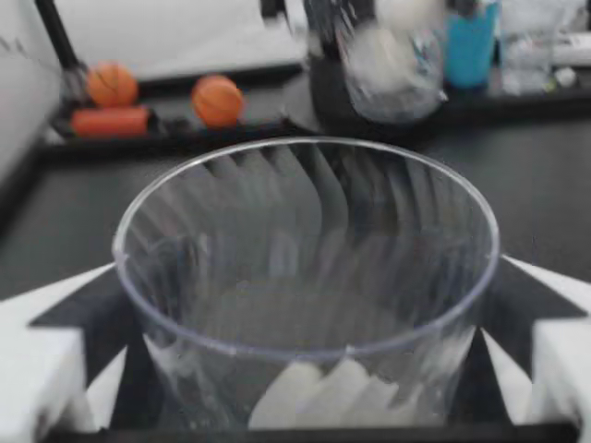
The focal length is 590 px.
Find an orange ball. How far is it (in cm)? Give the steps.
Location: (216, 97)
Edges: (192, 101), (244, 101)
Size in pixels = 244 - 192 = 52 px
Real size ~ 6.5 cm
Distance from the camera = focal length * real size / size in pixels = 590 * 6.5 / 52 = 73.8 cm
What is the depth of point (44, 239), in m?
0.611
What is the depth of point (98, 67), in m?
0.820
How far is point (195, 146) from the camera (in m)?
0.731
